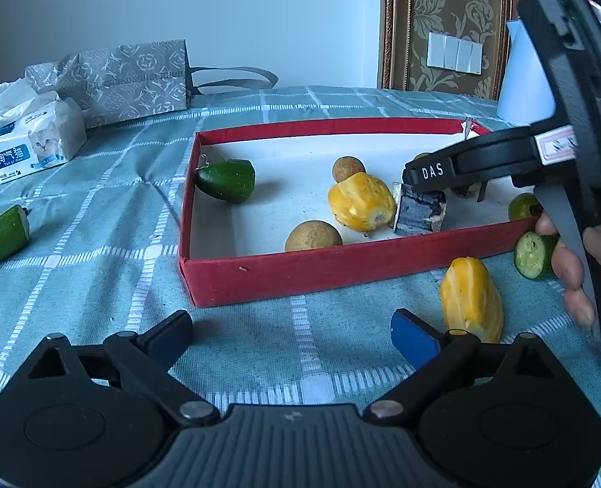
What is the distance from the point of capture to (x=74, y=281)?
177 millimetres

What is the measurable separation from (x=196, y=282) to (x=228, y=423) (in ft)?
0.34

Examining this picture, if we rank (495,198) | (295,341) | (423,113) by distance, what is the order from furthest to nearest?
1. (423,113)
2. (495,198)
3. (295,341)

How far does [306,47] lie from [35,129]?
1.972 ft

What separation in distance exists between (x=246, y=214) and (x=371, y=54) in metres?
0.64

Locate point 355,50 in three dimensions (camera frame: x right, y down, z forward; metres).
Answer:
(0.136, -0.465, 0.675)

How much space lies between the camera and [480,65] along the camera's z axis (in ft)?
2.23

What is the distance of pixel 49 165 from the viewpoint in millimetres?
323

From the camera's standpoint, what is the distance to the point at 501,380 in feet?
0.21

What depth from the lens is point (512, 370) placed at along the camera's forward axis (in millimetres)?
68

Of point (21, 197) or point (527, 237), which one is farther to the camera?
point (21, 197)

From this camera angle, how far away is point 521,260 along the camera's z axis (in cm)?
18.7

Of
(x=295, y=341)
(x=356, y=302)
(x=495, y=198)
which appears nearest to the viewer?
(x=295, y=341)

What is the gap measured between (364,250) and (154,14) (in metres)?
0.75

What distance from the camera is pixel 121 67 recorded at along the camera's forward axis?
393 millimetres

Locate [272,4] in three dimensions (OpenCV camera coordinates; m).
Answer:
(-0.059, -0.540, 0.585)

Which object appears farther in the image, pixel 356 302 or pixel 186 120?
pixel 186 120

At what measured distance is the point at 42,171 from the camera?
316 millimetres

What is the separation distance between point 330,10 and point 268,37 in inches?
6.37

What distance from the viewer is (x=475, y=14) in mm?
596

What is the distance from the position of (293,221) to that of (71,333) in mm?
163

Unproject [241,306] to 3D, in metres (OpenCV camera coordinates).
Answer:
(-0.031, 0.033, 0.169)

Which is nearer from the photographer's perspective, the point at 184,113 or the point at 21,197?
the point at 21,197
